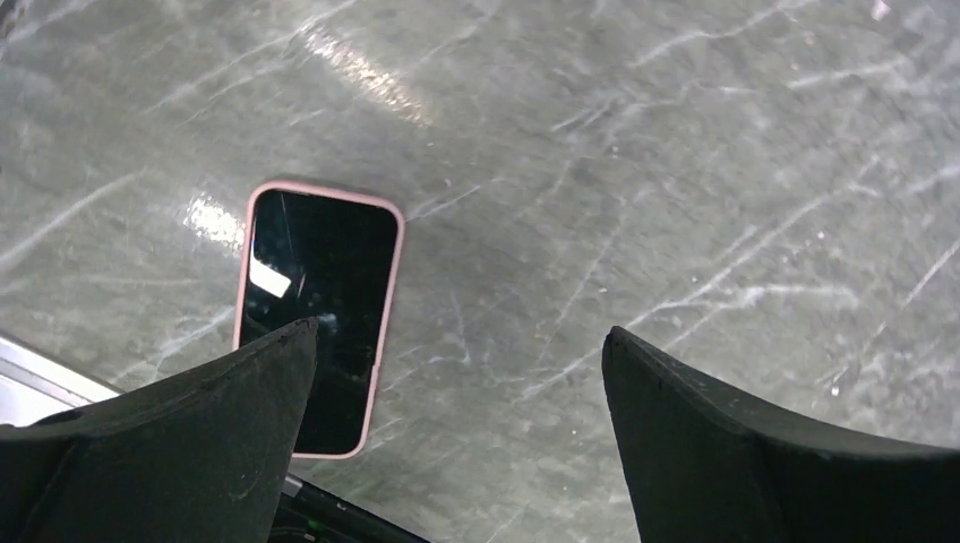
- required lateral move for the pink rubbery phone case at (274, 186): left
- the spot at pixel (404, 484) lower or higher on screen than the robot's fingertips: lower
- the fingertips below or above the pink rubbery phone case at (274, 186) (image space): below
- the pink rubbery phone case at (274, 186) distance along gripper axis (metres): 0.097
